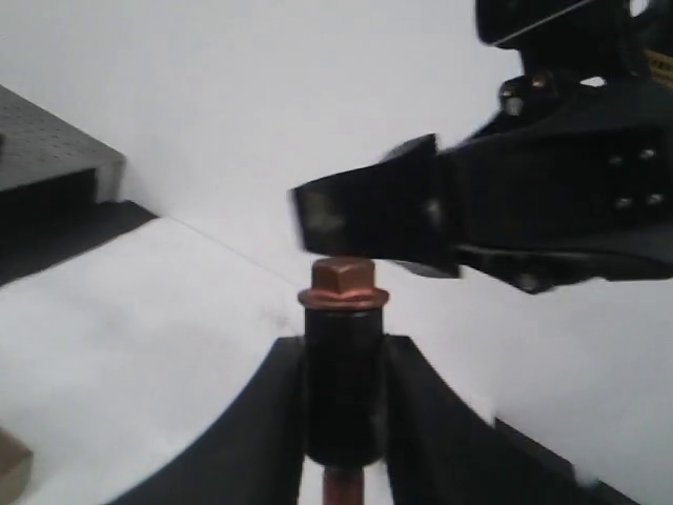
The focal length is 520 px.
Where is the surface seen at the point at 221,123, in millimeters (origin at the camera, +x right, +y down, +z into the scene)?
(-186, -170, 833)

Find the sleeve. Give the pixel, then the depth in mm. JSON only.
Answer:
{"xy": [342, 395], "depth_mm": 105}

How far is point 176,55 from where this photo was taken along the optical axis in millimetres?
829

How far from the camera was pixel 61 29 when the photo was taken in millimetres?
905

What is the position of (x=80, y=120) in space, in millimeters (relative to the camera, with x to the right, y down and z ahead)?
(-463, -198, 945)

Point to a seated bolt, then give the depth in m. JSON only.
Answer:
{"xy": [344, 285], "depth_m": 0.110}

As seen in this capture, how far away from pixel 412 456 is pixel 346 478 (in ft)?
0.118

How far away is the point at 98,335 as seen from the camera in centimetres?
58.3

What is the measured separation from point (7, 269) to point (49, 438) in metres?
0.238

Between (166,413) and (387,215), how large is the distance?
1.478 feet

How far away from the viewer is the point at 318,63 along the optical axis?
736 millimetres

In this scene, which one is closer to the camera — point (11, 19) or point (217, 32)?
point (217, 32)

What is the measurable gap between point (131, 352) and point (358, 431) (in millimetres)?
538

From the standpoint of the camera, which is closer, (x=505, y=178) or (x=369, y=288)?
(x=369, y=288)

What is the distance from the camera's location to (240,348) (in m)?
0.657

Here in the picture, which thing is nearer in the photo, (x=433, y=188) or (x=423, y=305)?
(x=433, y=188)

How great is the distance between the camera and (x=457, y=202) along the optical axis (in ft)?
0.537

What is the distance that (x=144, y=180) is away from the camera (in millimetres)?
914

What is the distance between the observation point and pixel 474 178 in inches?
6.32
